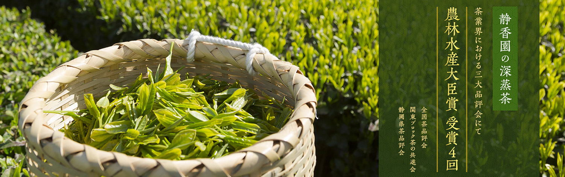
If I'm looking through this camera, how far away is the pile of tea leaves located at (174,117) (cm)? 54.3cm
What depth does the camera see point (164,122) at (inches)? 21.1in
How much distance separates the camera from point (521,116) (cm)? 79.8cm
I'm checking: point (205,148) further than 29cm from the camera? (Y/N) Y
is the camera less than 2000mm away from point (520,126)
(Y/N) Y
